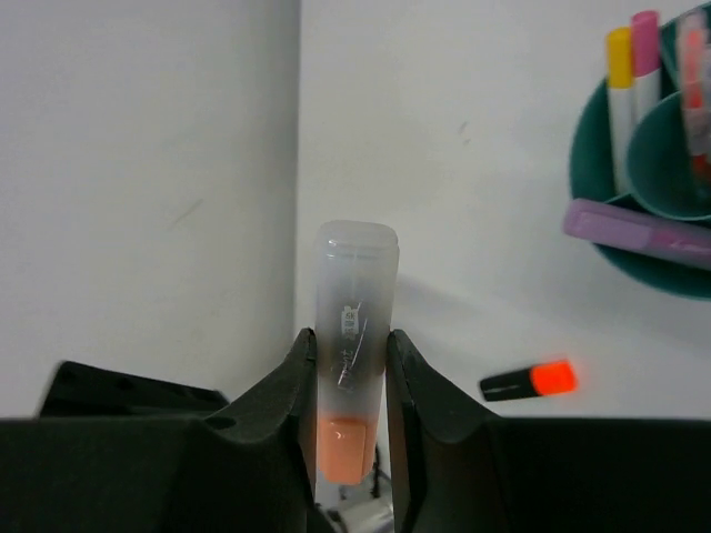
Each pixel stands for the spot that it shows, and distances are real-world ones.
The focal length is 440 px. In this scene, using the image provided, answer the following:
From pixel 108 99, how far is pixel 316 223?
1.131ft

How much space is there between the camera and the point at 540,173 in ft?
1.284

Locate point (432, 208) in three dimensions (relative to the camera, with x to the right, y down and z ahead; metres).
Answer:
(0.079, -0.073, 0.502)

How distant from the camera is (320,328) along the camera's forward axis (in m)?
0.134

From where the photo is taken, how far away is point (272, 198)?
0.798 m

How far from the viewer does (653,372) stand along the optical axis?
1.100ft

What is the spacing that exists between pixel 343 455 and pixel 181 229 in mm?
640

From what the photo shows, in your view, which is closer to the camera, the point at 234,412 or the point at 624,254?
the point at 234,412

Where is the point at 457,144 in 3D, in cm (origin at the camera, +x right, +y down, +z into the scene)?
(9.9, -13.5, 46.3)

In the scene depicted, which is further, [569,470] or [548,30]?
[548,30]

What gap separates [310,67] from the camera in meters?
0.668

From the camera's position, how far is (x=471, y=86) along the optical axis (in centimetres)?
44.0

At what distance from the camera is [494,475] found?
1.75 inches

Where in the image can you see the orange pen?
[356,301]

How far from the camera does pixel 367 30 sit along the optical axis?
0.556m

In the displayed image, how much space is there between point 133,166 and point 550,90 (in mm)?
579

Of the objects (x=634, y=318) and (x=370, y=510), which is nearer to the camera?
(x=634, y=318)

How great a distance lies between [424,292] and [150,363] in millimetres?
501
